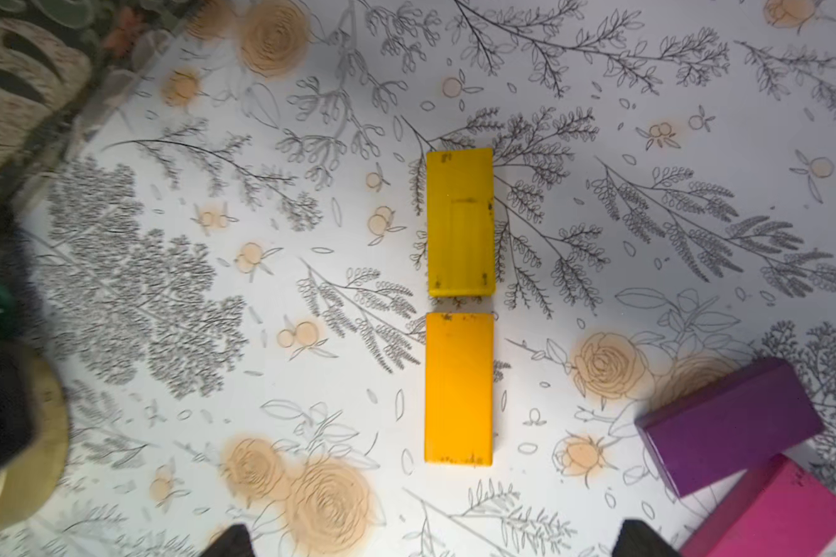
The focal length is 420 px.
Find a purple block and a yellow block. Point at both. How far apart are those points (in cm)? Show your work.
Purple block: at (712, 434), depth ≈ 16.6 cm
Yellow block: at (456, 332), depth ≈ 18.1 cm
Offset across the image ≈ 10.6 cm
Depth offset = 18.1 - 16.6 = 1.5 cm
Straight-line distance = sqrt(offset across the image^2 + depth offset^2) = sqrt(10.6^2 + 1.5^2) = 10.7 cm
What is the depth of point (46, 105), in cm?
19.9
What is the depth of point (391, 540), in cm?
19.6
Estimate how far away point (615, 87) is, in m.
0.19
